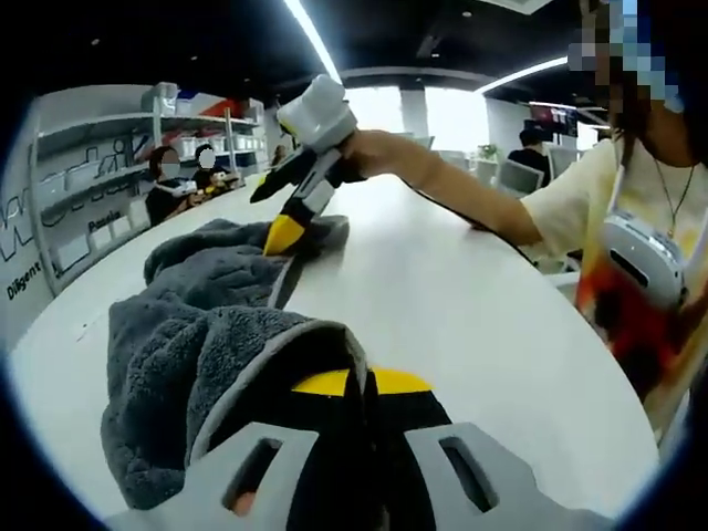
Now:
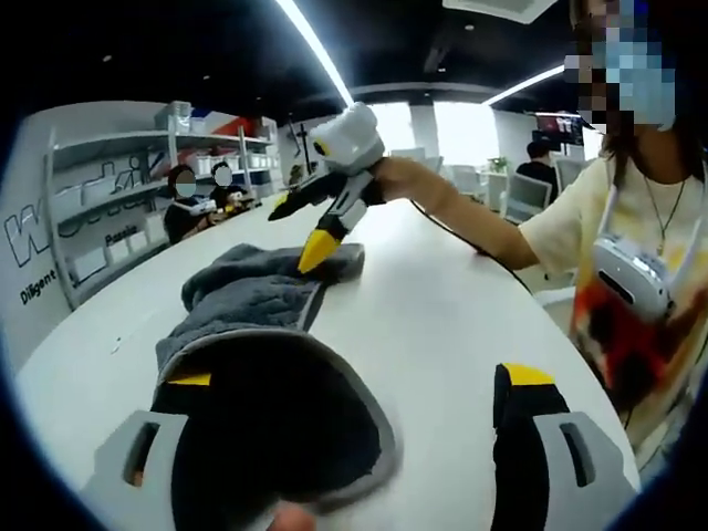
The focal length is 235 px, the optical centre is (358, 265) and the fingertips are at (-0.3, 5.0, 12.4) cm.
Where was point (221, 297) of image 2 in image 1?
[181, 269]
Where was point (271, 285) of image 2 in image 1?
[238, 256]
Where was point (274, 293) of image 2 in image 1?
[240, 264]
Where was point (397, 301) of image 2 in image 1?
[387, 276]
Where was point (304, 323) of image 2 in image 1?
[277, 299]
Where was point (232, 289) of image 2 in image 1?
[194, 260]
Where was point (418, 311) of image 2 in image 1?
[412, 287]
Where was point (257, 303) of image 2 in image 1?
[218, 276]
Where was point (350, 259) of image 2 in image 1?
[332, 228]
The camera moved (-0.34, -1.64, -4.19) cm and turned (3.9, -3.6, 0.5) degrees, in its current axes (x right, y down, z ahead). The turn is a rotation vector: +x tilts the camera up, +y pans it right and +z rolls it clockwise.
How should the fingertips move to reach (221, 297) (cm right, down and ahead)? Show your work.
In image 1: (181, 269)
Lens distortion: too large to triangulate
Depth ≈ 22.2 cm
Right of the camera ≈ -14.8 cm
Down from the camera ≈ 3.4 cm
From the fingertips = (right, down, depth) - fingertips = (-14.8, 3.4, 22.2) - (-0.3, 5.0, 12.4) = (-14.5, -1.6, 9.8) cm
Between the fingers? no
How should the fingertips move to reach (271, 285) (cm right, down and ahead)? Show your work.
In image 1: (238, 256)
Lens distortion: too large to triangulate
Depth ≈ 25.0 cm
Right of the camera ≈ -9.7 cm
Down from the camera ≈ 2.3 cm
From the fingertips = (right, down, depth) - fingertips = (-9.7, 2.3, 25.0) - (-0.3, 5.0, 12.4) = (-9.4, -2.7, 12.6) cm
Between the fingers? no
